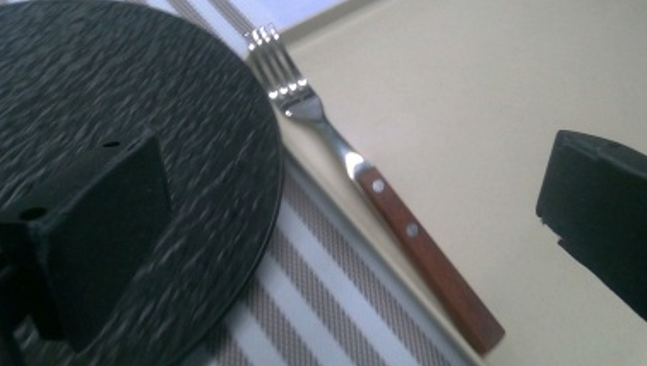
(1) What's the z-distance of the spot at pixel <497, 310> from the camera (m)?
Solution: Roughly 0.174 m.
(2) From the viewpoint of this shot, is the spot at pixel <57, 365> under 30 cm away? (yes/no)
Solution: Yes.
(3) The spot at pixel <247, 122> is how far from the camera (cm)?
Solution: Roughly 18.6 cm.
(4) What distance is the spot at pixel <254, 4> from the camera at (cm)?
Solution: Roughly 25.3 cm.
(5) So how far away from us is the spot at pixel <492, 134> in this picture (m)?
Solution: Roughly 0.219 m.
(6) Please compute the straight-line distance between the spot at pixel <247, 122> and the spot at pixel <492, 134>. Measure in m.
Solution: Roughly 0.143 m.
